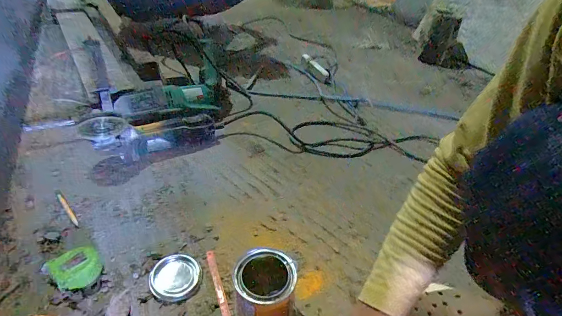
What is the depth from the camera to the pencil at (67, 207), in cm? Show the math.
Edges: (57, 191), (79, 227)
Physical size across the line of sight ≈ 7.8 cm
Size in pixels = √((79 − 57)² + (227 − 191)²) = 42 px
Focal length ≈ 310 px
Depth = focal length × physical size / size in pixels = 310 × 7.8 / 42 = 57.6 cm
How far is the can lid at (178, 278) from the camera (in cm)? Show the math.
Edges: (148, 278), (201, 278)
Physical size across the line of sight ≈ 8.4 cm
Size in pixels = 201 − 148 = 53 px
Depth = focal length × physical size / size in pixels = 310 × 8.4 / 53 = 49.1 cm
